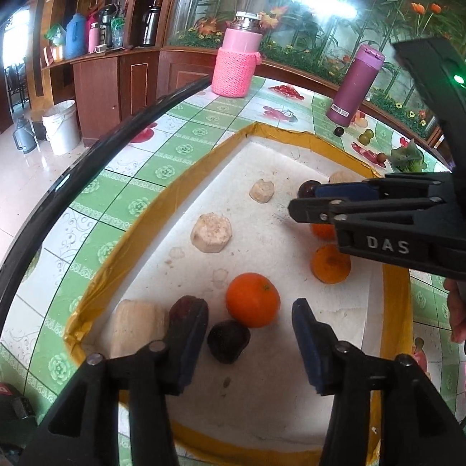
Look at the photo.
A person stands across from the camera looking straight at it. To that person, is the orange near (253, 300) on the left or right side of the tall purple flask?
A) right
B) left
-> A)
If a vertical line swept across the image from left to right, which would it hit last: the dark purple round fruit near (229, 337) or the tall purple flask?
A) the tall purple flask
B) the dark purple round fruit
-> A)
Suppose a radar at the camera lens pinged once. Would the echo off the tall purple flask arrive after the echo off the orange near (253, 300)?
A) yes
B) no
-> A)
